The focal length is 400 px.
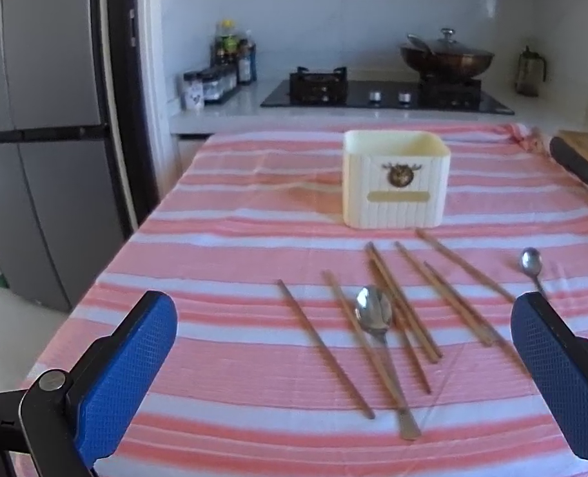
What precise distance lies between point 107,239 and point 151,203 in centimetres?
25.6

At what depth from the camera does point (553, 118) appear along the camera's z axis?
975mm

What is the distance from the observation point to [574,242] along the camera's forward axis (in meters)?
0.536

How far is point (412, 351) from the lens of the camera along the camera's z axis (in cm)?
40.3

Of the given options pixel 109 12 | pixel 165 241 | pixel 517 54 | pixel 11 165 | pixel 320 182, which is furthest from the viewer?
pixel 517 54

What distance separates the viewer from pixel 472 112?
1014 millimetres

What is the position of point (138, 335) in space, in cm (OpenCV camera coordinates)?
(-4.0, 2.6, 9.5)

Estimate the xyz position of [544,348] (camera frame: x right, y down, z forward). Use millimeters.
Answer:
(61, 30, 84)

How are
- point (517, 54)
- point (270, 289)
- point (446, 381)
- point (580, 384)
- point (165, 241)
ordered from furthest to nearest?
1. point (517, 54)
2. point (165, 241)
3. point (270, 289)
4. point (446, 381)
5. point (580, 384)

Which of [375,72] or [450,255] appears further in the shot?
[375,72]

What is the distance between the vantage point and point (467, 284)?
1.607ft

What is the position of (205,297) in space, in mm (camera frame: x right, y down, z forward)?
(-113, 76, 498)

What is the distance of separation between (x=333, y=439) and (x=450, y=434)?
4.06 inches

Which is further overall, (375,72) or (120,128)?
(375,72)

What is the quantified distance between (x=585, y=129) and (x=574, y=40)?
0.350 m

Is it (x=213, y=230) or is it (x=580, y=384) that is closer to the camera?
(x=580, y=384)

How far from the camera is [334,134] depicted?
3.177 feet

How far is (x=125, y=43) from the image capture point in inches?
34.63

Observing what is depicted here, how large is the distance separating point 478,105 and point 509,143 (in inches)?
9.13

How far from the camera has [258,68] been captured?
4.887ft

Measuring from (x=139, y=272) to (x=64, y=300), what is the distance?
47.03 inches

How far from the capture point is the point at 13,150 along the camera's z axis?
1.129 meters

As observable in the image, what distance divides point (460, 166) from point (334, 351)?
0.585 m
